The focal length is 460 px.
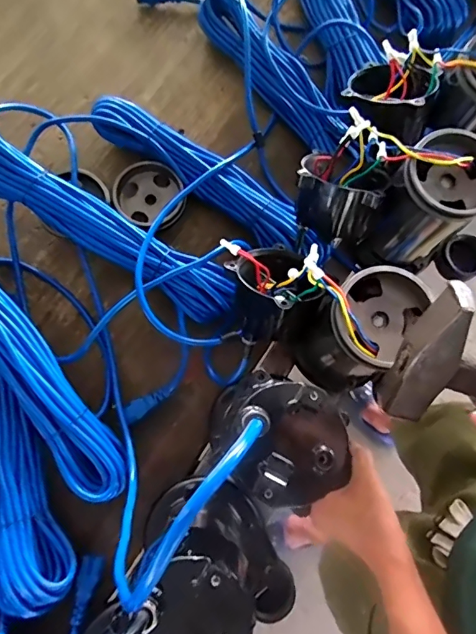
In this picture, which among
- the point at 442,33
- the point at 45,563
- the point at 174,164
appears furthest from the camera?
the point at 442,33

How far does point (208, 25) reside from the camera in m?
0.630

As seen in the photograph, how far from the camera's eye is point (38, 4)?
655mm

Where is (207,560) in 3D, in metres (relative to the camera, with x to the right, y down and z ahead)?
(-0.020, 0.161, 0.314)

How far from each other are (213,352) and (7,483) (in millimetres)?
262

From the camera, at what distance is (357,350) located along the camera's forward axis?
1.280 feet

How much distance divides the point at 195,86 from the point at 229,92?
0.050 m

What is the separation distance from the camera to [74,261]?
603 mm

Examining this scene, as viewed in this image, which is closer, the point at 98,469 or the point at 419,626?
the point at 419,626

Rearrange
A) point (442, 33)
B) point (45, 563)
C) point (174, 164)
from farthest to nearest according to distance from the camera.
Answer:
point (442, 33), point (174, 164), point (45, 563)

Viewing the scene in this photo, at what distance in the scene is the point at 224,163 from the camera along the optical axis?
581 millimetres

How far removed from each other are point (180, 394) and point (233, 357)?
0.079 metres

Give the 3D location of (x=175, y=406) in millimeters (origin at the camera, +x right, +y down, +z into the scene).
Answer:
(-76, 109, 570)

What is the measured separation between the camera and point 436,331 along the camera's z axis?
0.311 meters

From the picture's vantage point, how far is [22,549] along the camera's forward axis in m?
0.490

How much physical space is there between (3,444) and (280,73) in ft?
1.871

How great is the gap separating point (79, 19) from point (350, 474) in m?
0.725

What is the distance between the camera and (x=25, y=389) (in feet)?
1.641

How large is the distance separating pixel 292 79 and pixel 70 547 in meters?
0.627

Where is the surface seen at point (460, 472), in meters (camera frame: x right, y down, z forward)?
(0.268, 0.188, 0.561)

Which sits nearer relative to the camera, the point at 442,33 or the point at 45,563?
the point at 45,563

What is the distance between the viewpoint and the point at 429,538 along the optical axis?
0.503 m
